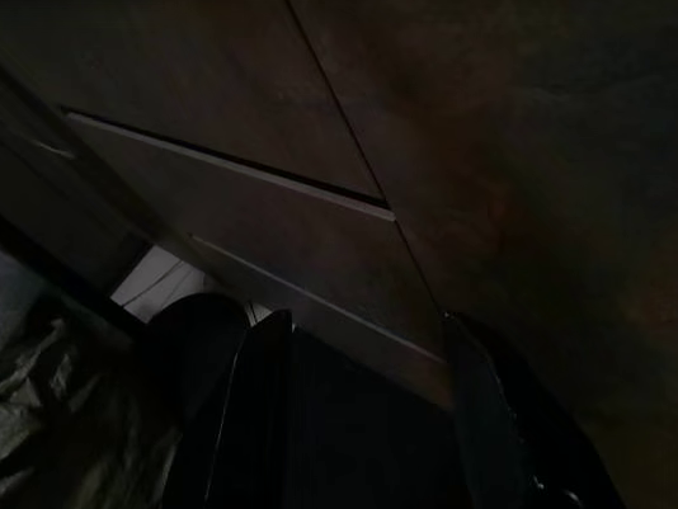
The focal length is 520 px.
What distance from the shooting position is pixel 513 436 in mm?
74

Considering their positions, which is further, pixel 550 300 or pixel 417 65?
pixel 550 300

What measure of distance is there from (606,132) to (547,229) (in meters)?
0.065

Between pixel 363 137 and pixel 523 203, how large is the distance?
3.04 inches

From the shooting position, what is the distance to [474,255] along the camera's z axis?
27.0cm

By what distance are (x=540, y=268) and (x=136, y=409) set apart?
33.18 inches

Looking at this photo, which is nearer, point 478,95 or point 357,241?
point 478,95

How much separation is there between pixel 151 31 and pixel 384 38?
0.163 metres

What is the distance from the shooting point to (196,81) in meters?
0.297

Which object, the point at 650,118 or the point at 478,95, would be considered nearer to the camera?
the point at 650,118

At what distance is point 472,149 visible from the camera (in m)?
0.198

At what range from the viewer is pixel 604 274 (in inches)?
8.49

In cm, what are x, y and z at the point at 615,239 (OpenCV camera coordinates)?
(10.2, -0.6, 19.2)

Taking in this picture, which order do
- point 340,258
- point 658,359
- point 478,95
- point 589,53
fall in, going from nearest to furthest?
point 589,53 < point 478,95 < point 658,359 < point 340,258

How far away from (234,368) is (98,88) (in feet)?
1.382

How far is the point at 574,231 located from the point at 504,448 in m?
0.148

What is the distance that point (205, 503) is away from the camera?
61 mm

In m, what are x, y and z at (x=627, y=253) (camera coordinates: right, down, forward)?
(0.108, -0.001, 0.195)

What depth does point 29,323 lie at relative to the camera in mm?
782

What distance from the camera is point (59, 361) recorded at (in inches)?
30.77

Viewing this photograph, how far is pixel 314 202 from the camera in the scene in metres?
0.348

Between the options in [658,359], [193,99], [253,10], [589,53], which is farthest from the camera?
[193,99]

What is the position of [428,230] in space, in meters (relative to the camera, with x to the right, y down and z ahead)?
(0.048, -0.013, 0.278)
